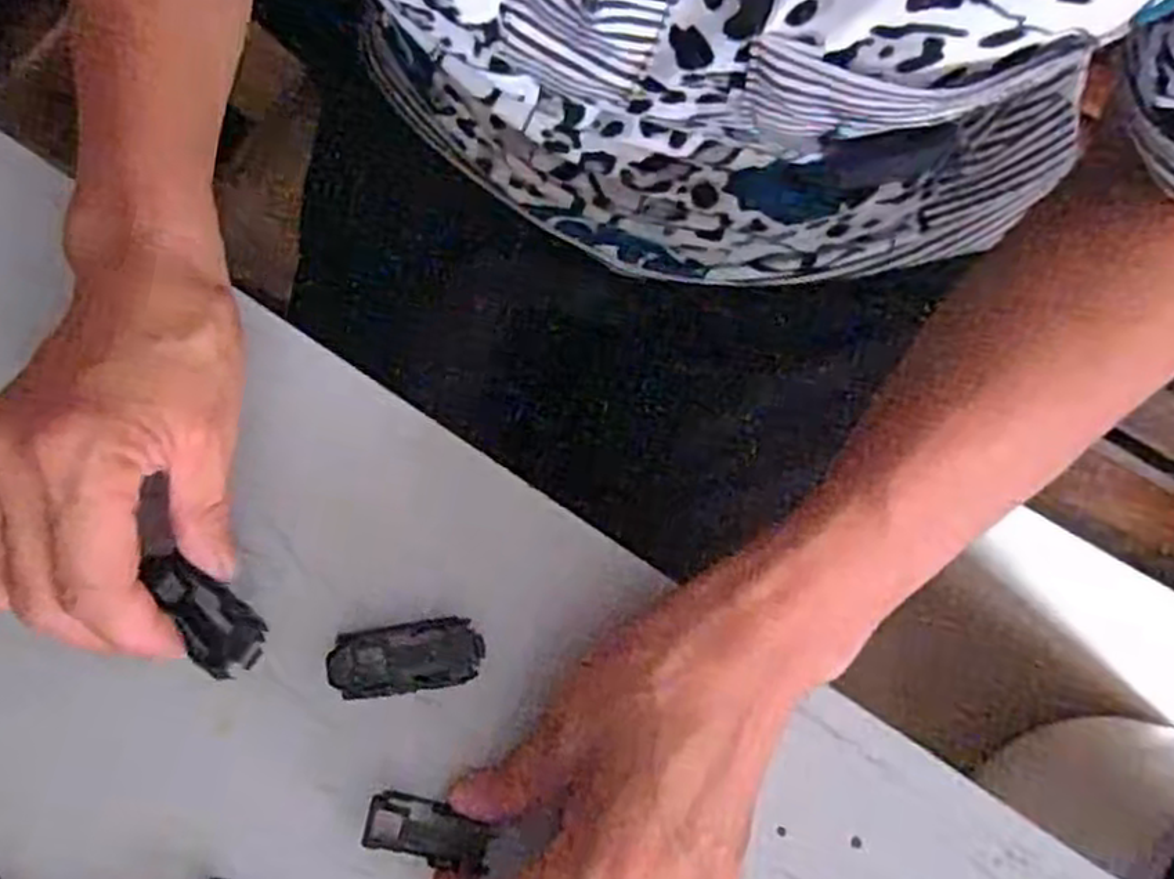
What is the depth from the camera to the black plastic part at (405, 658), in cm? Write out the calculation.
Edges: (324, 670), (485, 647)
Actual span across the view ≈ 5.4 cm
Span in the image = sqrt((485 - 324)^2 + (670 - 647)^2) = 163 px
Focal length ≈ 970 px
Distance = focal length * actual span / span in the image = 970 * 5.4 / 163 = 32.1 cm
